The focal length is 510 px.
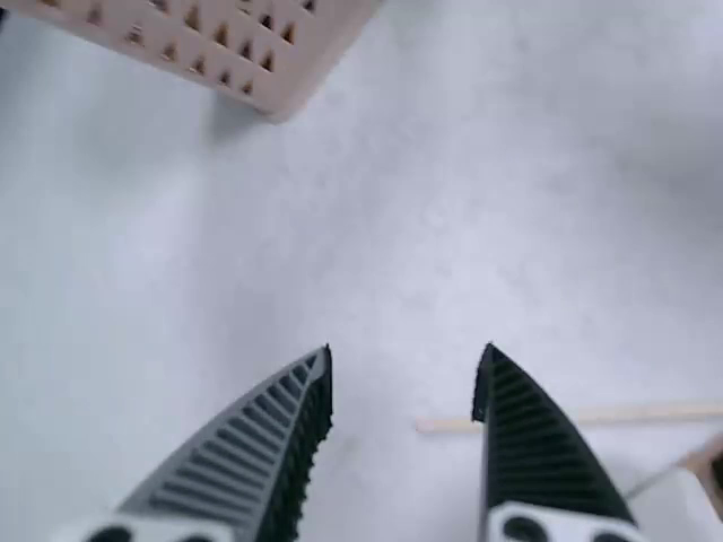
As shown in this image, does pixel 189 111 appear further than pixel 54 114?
No

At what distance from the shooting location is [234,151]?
0.907ft

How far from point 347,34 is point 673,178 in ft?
0.509

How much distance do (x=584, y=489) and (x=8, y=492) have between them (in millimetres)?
450

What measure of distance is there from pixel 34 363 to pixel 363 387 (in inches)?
10.25

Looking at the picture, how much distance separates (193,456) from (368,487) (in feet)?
0.577

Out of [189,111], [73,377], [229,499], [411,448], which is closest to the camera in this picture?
[229,499]

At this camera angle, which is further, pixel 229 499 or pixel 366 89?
pixel 366 89

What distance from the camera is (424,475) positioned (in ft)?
0.770

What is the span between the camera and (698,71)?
0.594ft

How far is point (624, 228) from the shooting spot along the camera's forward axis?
0.194m

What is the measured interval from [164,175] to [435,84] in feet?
0.554

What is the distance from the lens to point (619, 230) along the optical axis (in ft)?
0.637

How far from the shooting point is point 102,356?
12.99 inches

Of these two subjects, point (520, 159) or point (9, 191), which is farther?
point (9, 191)

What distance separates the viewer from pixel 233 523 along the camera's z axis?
7.8cm

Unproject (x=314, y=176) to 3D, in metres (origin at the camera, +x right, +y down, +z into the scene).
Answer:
(-0.024, -0.048, 0.253)

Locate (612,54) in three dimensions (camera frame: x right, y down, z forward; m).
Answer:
(0.095, -0.082, 0.193)

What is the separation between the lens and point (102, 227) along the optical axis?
32.7 cm

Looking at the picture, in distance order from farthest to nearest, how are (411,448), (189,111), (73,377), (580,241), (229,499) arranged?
(73,377), (189,111), (411,448), (580,241), (229,499)

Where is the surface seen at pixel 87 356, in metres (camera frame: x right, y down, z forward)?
(-0.180, 0.055, 0.336)

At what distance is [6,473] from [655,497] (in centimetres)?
43.2

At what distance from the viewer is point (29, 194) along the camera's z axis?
0.361 m
